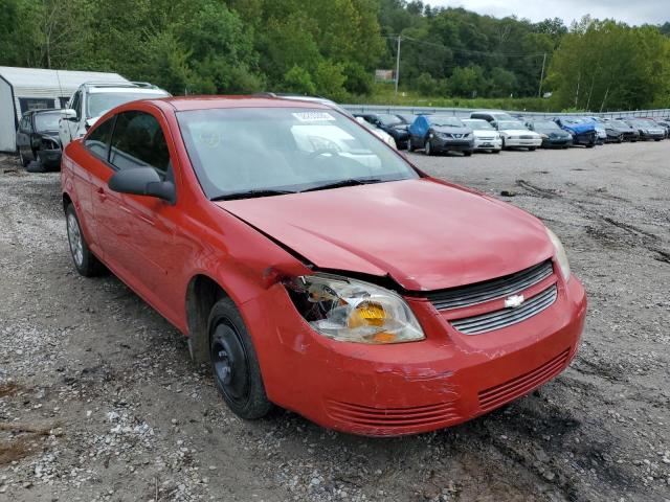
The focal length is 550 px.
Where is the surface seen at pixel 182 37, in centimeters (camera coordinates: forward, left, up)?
(3850, 1066, 1498)

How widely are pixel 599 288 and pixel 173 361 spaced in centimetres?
385

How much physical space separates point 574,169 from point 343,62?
56.2m

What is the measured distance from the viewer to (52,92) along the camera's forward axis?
18.2 m

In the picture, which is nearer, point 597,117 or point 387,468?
point 387,468

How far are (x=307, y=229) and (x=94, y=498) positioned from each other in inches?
59.5

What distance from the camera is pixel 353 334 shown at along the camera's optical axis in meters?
2.28

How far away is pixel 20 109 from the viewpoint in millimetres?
17234

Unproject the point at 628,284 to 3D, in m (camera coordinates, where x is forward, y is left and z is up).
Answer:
(5.23, -2.79, -0.32)

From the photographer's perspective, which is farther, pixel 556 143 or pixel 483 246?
pixel 556 143

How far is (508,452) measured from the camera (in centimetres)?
267

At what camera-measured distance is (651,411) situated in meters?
3.05

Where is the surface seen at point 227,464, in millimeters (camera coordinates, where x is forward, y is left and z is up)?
(2609, 509, -1015)

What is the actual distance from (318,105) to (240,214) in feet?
5.91

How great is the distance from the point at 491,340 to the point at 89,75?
20.6 meters

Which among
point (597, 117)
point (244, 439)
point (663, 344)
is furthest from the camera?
point (597, 117)

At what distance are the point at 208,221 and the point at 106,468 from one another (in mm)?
1279

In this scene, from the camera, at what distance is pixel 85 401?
10.3 feet

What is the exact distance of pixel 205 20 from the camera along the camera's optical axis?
3841 centimetres

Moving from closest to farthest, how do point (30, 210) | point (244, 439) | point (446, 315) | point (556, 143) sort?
1. point (446, 315)
2. point (244, 439)
3. point (30, 210)
4. point (556, 143)

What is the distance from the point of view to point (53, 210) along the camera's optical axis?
8453 millimetres

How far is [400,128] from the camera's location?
22703 mm

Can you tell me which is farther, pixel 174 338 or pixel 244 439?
pixel 174 338
